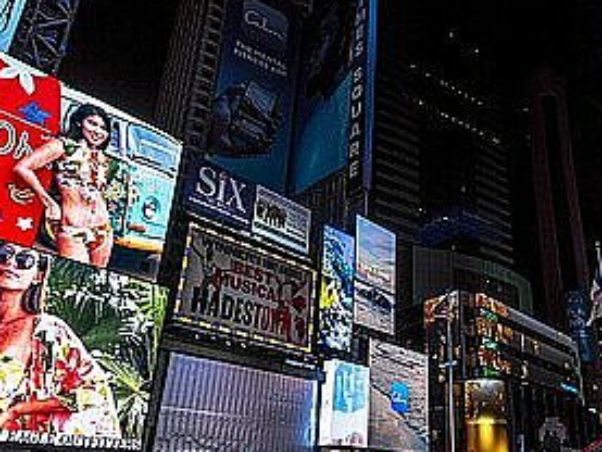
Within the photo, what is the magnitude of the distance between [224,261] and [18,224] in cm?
1140

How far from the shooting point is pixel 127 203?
33819mm

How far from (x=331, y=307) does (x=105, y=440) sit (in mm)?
17756

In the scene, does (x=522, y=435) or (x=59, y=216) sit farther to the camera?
(x=522, y=435)

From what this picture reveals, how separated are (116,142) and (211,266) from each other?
8.83m

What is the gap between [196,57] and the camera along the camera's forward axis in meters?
72.0

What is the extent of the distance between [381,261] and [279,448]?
17690mm

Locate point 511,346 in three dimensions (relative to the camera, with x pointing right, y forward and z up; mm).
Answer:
(25375, 65831, -14462)

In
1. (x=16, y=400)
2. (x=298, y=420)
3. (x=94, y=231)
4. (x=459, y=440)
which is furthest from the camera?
(x=459, y=440)

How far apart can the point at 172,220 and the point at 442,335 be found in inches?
1335

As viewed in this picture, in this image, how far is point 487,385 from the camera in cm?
6108

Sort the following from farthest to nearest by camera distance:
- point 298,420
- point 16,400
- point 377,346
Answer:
point 377,346, point 298,420, point 16,400

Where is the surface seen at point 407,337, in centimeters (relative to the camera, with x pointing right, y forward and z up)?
(1322, 6888, -1357)

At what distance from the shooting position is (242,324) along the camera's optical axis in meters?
36.3

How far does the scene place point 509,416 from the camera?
6139 cm

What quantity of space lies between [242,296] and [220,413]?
6.98m

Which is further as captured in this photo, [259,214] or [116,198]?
[259,214]

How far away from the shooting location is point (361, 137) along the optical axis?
44919 millimetres

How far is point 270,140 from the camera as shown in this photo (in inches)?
2021

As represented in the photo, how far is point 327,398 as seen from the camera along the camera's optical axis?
4024 centimetres

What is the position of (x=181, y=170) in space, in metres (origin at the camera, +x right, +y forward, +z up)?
(-7.14, 37.86, 3.50)

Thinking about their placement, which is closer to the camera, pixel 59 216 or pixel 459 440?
pixel 59 216

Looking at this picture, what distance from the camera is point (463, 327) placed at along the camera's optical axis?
59.6 meters
